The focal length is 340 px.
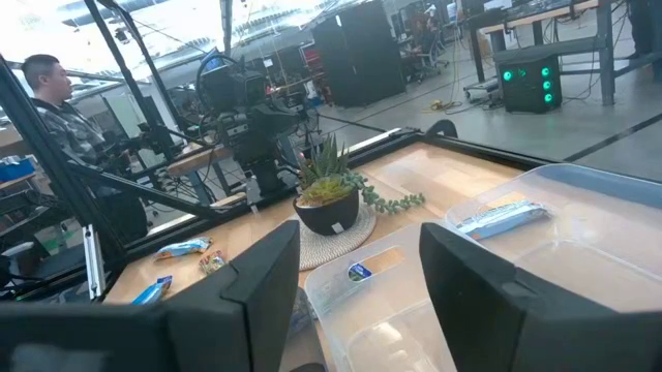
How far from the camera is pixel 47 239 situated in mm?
2621

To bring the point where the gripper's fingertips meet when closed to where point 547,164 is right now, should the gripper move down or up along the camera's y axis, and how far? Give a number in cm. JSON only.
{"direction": "up", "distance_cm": 4.8}

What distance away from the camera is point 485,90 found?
395.3 cm

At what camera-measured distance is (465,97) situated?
4269 millimetres

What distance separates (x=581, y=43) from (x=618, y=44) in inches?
27.53

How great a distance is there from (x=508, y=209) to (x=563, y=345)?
39.9 centimetres

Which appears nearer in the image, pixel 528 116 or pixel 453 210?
pixel 453 210

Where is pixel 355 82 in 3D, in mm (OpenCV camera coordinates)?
(394, -1571, 5097)

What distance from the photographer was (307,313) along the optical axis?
37.8 centimetres

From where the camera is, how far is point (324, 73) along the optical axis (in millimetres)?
5071

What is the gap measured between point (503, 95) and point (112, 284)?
382.7 centimetres

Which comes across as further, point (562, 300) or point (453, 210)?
point (453, 210)

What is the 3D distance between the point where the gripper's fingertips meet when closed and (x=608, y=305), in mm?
273

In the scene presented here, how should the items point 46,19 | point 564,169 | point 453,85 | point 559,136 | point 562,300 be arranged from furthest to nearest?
point 453,85 > point 46,19 > point 559,136 > point 564,169 > point 562,300

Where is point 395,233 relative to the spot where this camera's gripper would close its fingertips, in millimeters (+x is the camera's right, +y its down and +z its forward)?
(82, 48, 359)

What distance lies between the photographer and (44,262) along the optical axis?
8.016 ft

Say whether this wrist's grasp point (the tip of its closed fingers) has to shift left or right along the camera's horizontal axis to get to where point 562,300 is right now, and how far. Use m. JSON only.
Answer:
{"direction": "right", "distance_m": 0.032}

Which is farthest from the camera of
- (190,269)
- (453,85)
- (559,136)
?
(453,85)

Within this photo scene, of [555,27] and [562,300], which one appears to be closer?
[562,300]

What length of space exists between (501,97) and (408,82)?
161.4 cm

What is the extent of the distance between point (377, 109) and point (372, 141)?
4.357 meters

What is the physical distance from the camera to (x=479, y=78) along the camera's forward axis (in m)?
4.308

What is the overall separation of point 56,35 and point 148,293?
3.836 metres

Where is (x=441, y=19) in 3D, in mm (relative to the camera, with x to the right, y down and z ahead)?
(1565, -2330, 4665)

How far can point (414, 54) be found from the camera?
16.066 feet

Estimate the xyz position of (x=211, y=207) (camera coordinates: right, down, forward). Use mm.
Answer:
(-272, 50, 775)

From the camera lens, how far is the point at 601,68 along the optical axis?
2.910 metres
